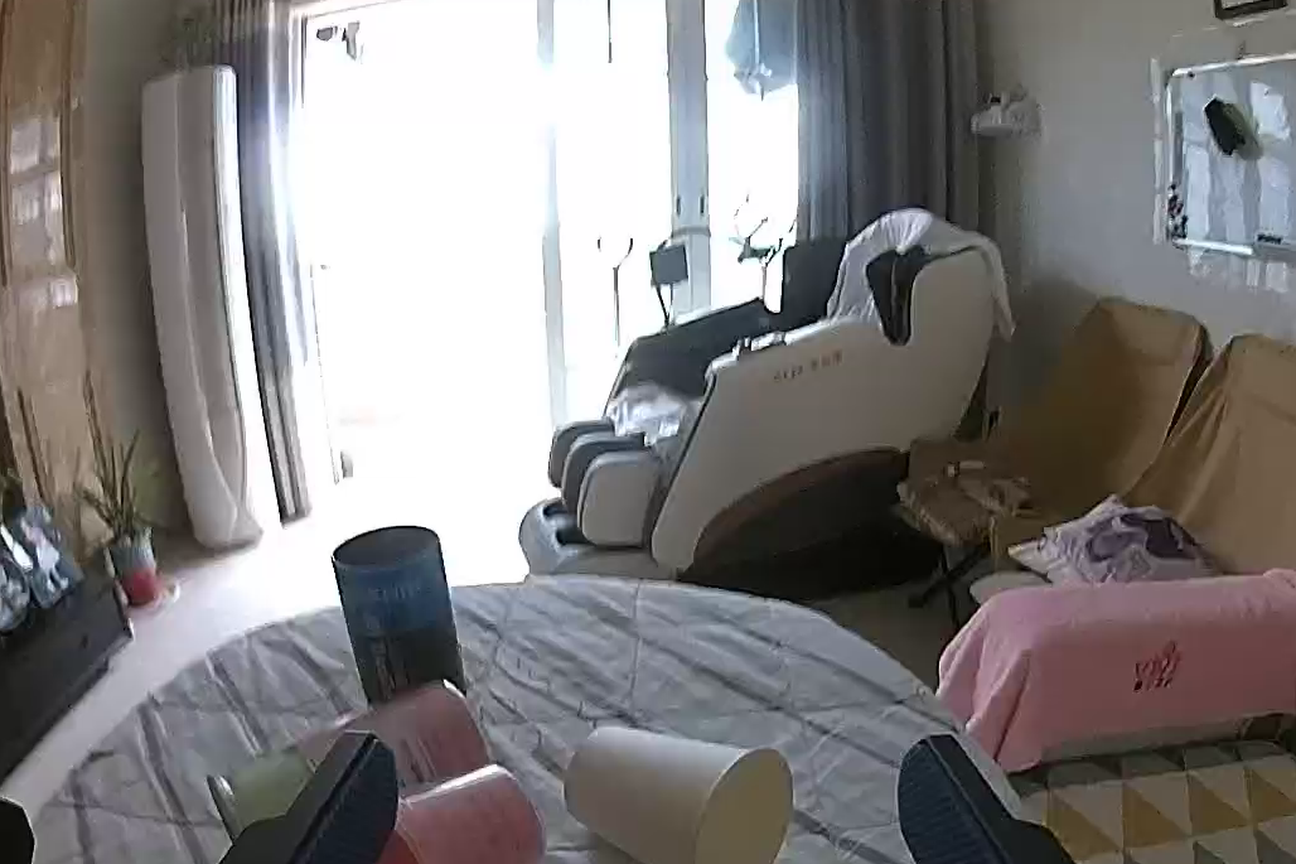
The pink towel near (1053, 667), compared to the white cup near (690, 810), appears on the right side in the image.
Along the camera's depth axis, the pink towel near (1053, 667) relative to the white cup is farther.
